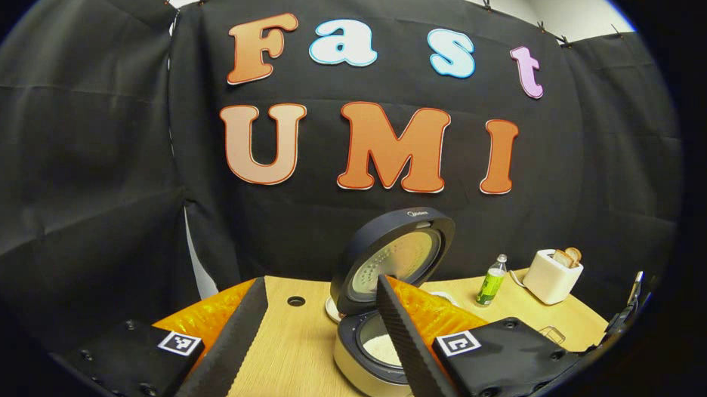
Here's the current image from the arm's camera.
Taking depth into account, what's the distance between the surface at x=260, y=189 and the surface at x=444, y=31? 101.6 cm
How far is the surface at x=460, y=63 beyond the surface at x=238, y=291 as seen from the camera? 59.2 cm
Give the depth of the surface at x=444, y=31 relative to the camera. 67.8 cm
Is the surface at x=260, y=189 less than 40 cm away from where the picture was taken? Answer yes or no. no
Estimate how far from the lens the surface at x=430, y=285 is. 84.5 cm
Could you estimate how far the surface at x=509, y=151 is from the camera? 80.2 cm
